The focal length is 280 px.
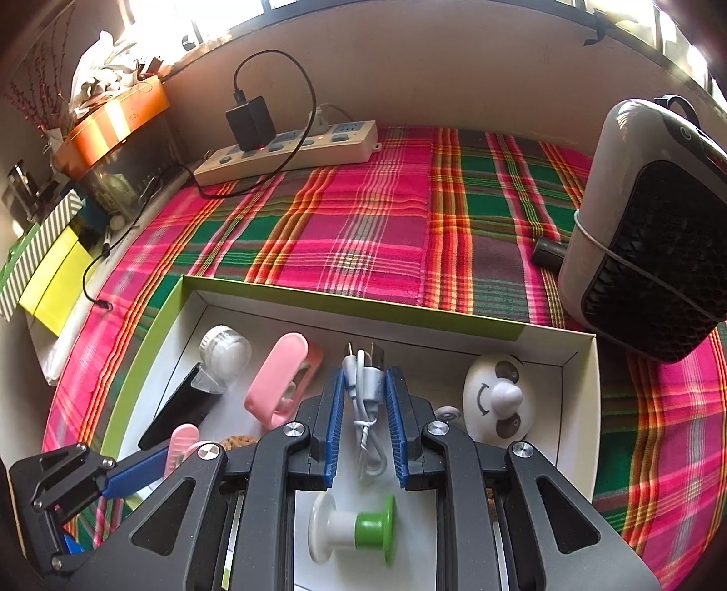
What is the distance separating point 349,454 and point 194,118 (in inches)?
21.30

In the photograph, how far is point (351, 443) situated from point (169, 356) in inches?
5.21

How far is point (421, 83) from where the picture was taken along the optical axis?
268mm

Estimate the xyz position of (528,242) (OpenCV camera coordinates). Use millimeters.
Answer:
(121, -45, 174)

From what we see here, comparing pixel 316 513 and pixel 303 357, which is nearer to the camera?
pixel 316 513

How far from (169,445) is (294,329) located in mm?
97

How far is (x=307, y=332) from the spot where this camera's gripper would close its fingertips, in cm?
4.8

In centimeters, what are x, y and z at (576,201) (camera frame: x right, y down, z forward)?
(20.4, -9.8, 19.5)

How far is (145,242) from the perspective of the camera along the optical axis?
10.93 inches

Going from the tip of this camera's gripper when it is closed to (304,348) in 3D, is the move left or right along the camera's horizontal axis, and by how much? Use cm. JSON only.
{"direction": "left", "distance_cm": 2.7}

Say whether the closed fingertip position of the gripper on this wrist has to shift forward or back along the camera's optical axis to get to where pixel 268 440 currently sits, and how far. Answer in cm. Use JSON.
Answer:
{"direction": "back", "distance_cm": 5.7}

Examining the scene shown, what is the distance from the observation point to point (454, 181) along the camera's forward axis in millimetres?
229

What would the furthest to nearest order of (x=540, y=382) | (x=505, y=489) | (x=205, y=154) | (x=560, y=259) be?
(x=205, y=154)
(x=560, y=259)
(x=540, y=382)
(x=505, y=489)

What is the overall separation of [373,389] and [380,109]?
358 millimetres

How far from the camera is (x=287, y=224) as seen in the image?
22.6 cm

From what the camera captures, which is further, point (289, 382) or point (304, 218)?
point (304, 218)

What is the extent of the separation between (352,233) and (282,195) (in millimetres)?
106

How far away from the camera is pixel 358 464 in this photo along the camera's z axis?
11.3 centimetres

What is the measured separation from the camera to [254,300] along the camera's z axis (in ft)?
0.51

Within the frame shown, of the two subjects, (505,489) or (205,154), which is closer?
(505,489)

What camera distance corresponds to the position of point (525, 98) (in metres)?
0.23

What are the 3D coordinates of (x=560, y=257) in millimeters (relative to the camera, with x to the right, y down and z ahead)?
(134, -32, 151)

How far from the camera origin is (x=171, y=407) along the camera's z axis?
11.7 cm

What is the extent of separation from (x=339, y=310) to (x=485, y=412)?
3.18 inches

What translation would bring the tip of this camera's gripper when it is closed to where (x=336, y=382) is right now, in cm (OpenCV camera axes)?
(-1.1, -0.6, -2.2)

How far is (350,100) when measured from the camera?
308 mm

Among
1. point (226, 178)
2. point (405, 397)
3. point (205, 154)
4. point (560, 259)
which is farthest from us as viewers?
point (205, 154)
